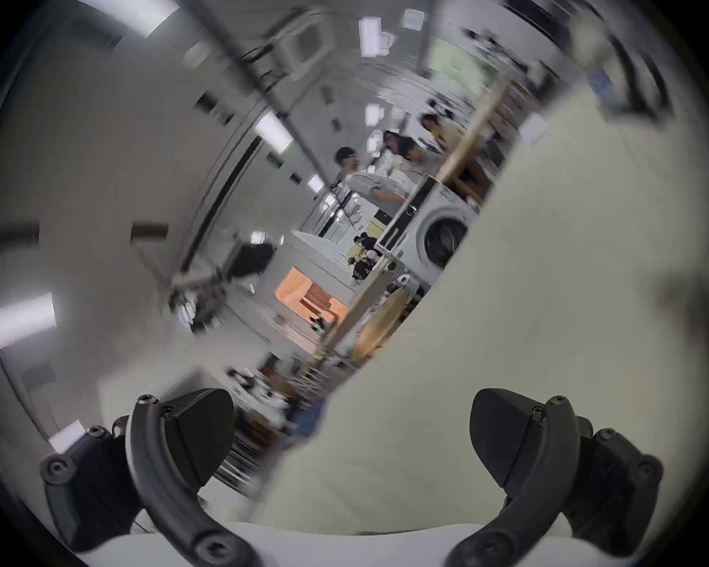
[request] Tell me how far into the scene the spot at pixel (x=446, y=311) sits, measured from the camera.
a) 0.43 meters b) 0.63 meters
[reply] b) 0.63 meters
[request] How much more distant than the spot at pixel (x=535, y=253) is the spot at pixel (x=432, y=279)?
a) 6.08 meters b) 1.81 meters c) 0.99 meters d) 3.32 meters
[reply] c) 0.99 meters
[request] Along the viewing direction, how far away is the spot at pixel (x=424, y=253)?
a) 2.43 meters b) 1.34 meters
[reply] b) 1.34 meters
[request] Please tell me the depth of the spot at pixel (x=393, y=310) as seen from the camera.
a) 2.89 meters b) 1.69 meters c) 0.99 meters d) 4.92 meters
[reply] b) 1.69 meters
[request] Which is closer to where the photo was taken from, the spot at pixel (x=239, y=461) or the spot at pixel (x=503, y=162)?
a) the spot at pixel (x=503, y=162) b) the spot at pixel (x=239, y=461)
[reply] a) the spot at pixel (x=503, y=162)
